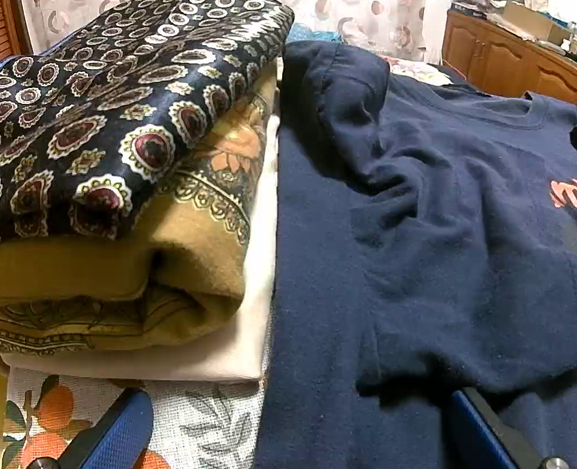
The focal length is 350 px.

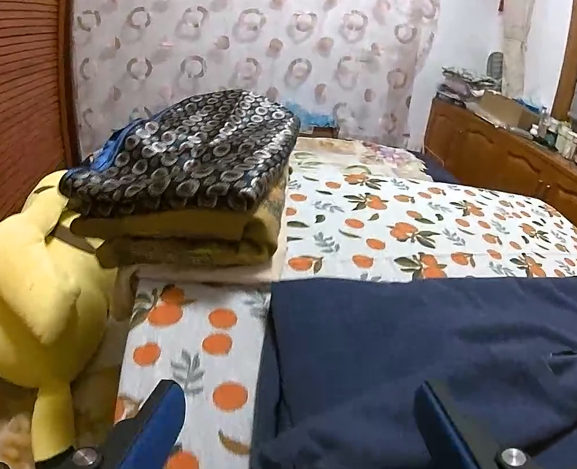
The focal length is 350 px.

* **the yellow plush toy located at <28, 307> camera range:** 32 cm.
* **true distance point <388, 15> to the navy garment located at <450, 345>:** 225 cm.
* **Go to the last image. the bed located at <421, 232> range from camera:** 38 cm.
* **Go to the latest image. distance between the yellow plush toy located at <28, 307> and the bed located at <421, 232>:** 46 cm.
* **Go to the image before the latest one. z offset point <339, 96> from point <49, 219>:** 11 cm.
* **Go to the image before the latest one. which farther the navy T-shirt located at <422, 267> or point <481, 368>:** The navy T-shirt located at <422, 267>.
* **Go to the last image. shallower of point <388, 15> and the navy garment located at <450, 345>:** The navy garment located at <450, 345>.
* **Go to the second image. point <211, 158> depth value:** 32 cm.
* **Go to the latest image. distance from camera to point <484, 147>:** 180 cm.
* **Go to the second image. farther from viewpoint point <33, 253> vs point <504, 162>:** Point <504, 162>.
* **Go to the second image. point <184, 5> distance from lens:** 162 cm.
